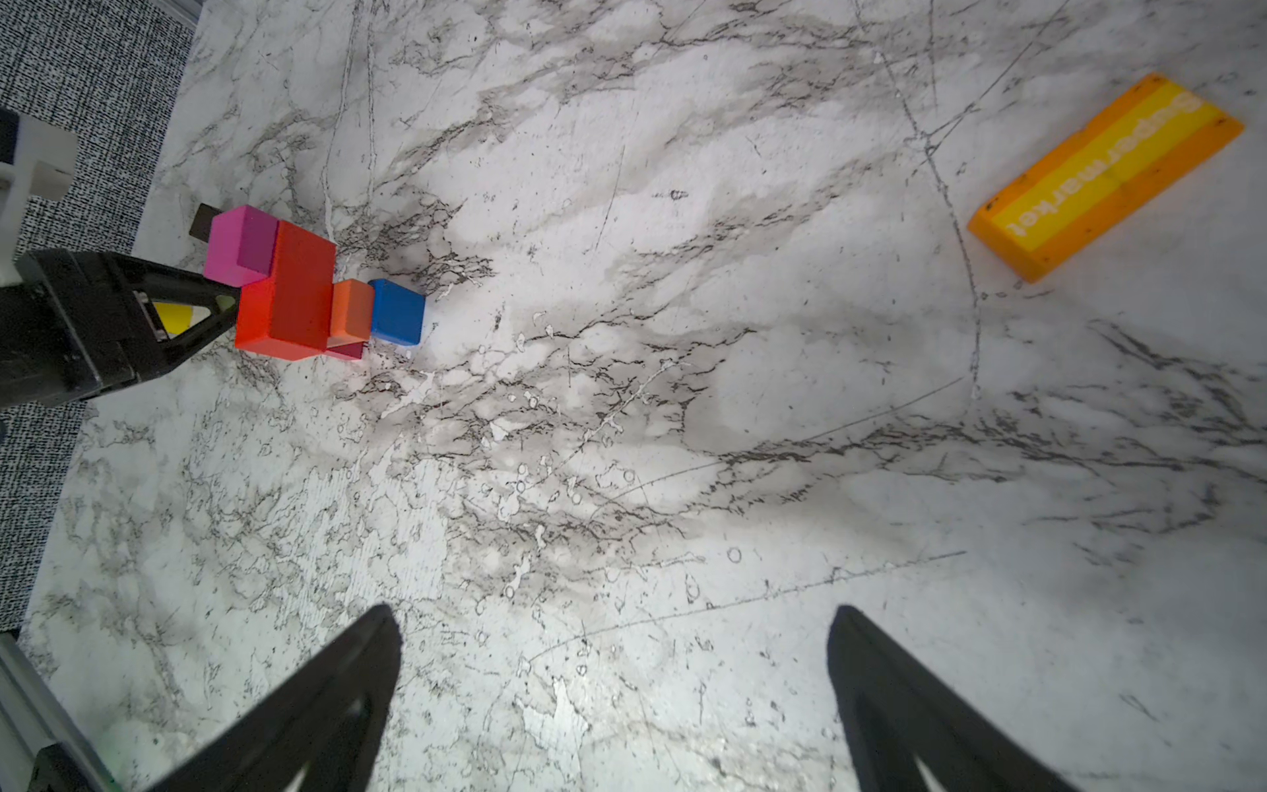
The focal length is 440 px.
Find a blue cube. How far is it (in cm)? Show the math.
Location: (398, 303)
Edge pixels: (390, 341), (398, 285)
Size in the image = sqrt((398 - 390)^2 + (341 - 285)^2) = 57 px
True size: about 3.2 cm
Depth = focal length * true size / size in the image = 440 * 3.2 / 57 = 24.7 cm
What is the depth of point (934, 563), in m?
0.15
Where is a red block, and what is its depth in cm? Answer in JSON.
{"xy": [284, 309], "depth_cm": 22.1}
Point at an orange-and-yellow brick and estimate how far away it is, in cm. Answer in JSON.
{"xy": [1062, 212], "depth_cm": 13.9}
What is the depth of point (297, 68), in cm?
40.3
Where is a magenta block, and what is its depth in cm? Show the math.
Location: (244, 229)
Edge pixels: (209, 241), (272, 251)
Size in the image = sqrt((272 - 209)^2 + (251 - 241)^2) = 64 px
True size: about 3.0 cm
Depth = focal length * true size / size in the image = 440 * 3.0 / 64 = 20.6 cm
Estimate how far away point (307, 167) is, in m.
0.37
